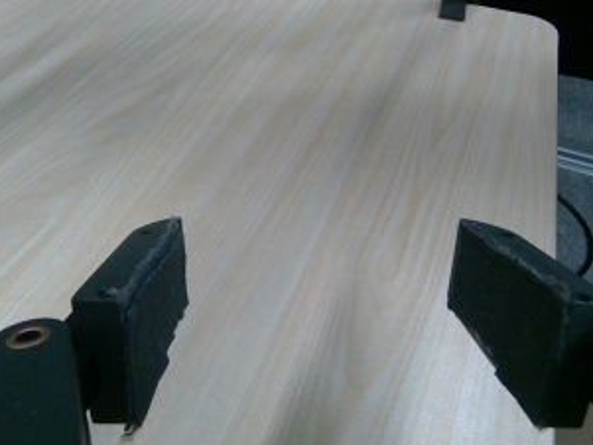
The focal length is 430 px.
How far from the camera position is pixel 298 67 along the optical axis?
296mm

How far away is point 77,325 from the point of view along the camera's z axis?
0.068 meters

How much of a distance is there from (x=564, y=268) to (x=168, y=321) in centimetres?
7.6

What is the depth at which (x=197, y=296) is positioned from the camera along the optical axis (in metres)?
0.180

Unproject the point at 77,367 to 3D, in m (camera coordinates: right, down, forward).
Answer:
(-0.034, 0.023, 0.065)

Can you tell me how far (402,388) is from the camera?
16.1cm

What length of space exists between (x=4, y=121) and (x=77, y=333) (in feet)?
0.788

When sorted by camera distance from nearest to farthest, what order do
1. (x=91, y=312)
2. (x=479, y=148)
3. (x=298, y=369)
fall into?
(x=91, y=312), (x=298, y=369), (x=479, y=148)

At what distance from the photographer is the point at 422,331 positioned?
6.95 inches

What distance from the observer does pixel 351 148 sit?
246mm

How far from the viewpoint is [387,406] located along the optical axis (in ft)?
0.515

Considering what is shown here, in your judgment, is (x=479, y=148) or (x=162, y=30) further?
(x=162, y=30)

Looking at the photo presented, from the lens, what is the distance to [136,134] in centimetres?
24.4

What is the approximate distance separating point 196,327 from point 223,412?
0.115 feet

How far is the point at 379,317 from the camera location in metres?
0.179

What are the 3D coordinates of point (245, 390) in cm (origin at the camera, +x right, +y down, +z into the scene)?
(-1.9, 6.2, 15.7)

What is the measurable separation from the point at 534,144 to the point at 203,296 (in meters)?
0.211

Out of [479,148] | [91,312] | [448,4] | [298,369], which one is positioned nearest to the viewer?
[91,312]

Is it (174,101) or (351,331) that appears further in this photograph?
(174,101)

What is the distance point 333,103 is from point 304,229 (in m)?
0.105

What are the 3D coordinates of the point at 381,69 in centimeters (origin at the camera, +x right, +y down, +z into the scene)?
(5.9, -10.7, 29.9)

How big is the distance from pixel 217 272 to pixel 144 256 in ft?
0.357

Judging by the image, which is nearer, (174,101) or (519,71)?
(174,101)
